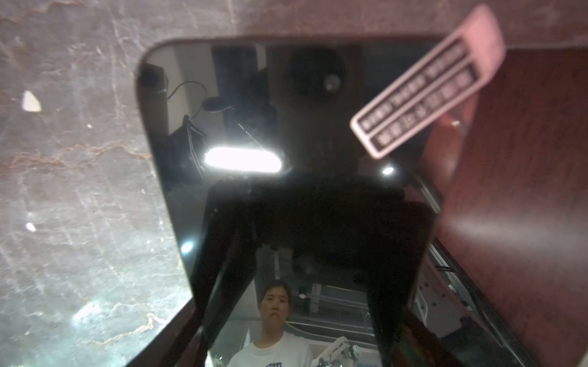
Looking at this photo, what's the depth of the point at column 70, row 71? No need to be exact. Reply in plain English.
The point at column 70, row 71 has a depth from the camera of 8 centimeters.

Is the point at column 137, row 339 more than 27 centimeters from where the picture was taken? Reply YES or NO.
NO

Find the real distance, not the image one, between the point at column 108, row 265 and the point at column 405, row 328. No need to be exact. Reply in plain English.
The point at column 405, row 328 lies at a distance from the point at column 108, row 265 of about 14 centimeters.

What is the distance between the camera and the point at column 108, row 265? No need to be exact. Reply in plain English.
The distance between the lens and the point at column 108, row 265 is 11 centimeters.

Tell me the distance between the point at column 137, row 339 and the point at column 520, row 152. No need to be exact. Reply in plain English.
The direct distance between the point at column 137, row 339 and the point at column 520, row 152 works out to 20 centimeters.

